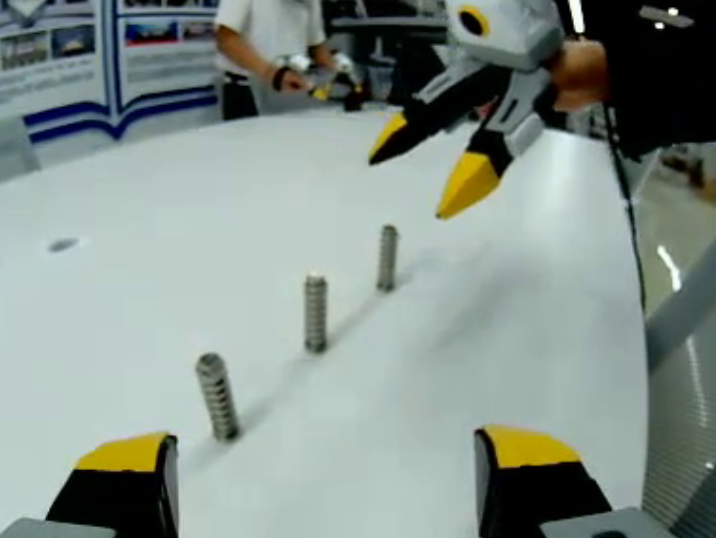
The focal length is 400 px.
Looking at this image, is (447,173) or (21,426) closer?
(21,426)

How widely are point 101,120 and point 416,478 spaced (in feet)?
7.830

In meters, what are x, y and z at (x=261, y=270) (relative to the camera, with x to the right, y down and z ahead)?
(-0.091, 0.002, 0.373)

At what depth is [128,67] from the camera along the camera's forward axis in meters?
1.831

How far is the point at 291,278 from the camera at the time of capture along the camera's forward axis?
14.36 inches

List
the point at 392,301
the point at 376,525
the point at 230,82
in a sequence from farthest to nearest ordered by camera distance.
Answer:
the point at 230,82
the point at 392,301
the point at 376,525

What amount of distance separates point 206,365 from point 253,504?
0.245 feet

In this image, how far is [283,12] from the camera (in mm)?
1222

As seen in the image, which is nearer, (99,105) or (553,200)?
(553,200)

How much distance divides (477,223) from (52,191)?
734mm

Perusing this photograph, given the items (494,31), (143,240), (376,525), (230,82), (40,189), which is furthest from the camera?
(230,82)

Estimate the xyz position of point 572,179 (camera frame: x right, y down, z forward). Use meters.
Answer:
(0.462, -0.182, 0.759)

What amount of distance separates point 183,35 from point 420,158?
2133mm

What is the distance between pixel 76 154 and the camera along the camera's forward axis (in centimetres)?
177.1

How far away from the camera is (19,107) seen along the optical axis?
1.360 metres

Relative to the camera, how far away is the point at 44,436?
0.578ft

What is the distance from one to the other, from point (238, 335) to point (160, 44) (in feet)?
7.974

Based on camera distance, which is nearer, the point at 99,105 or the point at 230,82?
the point at 230,82

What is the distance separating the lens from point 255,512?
0.167m

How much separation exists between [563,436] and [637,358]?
124 millimetres

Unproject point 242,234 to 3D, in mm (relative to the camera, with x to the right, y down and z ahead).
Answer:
(-130, -38, 441)

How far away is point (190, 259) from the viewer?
0.386 meters

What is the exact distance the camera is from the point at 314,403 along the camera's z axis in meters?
0.236
